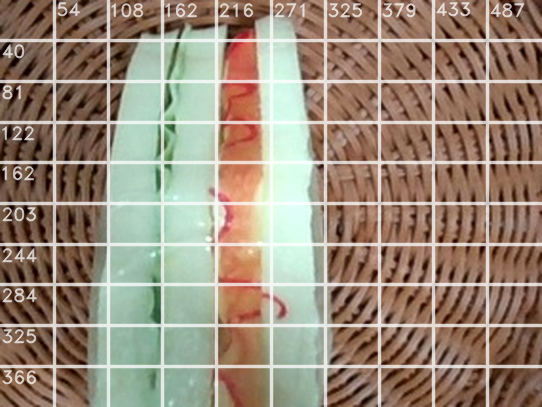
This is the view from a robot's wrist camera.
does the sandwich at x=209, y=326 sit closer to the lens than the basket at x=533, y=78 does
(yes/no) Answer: yes
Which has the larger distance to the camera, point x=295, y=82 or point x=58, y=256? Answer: point x=58, y=256
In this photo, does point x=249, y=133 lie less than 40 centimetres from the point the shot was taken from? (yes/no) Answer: yes
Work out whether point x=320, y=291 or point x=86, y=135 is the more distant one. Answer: point x=86, y=135
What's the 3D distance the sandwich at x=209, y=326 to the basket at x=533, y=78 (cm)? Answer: 13.5 centimetres
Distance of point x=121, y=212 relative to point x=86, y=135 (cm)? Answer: 6.3 centimetres
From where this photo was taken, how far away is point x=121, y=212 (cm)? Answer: 17.7 centimetres
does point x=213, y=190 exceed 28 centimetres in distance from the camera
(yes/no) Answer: no
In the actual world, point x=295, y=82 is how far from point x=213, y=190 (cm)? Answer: 4.1 centimetres
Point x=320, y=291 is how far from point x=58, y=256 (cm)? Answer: 10.4 centimetres
